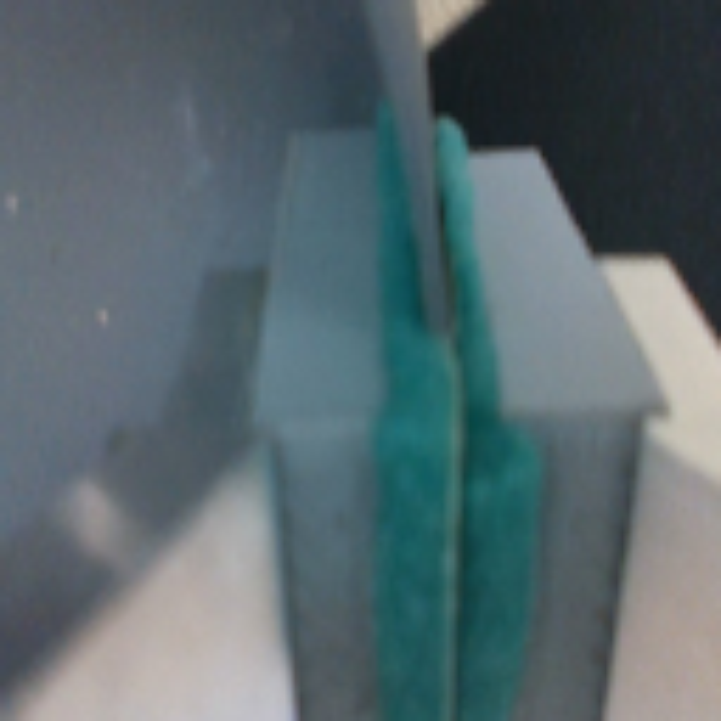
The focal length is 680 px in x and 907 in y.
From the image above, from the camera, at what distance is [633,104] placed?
6.52 inches

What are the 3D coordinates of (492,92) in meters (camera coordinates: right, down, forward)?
(0.032, -0.050, 0.166)

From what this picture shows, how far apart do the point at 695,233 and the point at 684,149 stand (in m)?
0.017

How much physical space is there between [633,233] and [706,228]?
0.018 m

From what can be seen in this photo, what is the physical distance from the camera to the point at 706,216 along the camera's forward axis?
0.570 ft

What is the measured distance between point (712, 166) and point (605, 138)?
0.027 metres

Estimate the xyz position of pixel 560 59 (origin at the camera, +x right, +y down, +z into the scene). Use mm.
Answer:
(48, -55, 165)

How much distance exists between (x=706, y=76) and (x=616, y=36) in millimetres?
22

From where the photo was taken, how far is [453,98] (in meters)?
0.166

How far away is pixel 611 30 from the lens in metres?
0.161

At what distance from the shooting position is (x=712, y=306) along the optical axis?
18.2 cm

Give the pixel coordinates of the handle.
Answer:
(414,143)

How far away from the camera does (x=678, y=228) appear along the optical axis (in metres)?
0.175

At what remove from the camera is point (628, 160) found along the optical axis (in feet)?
0.559

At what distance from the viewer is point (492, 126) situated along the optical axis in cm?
16.9
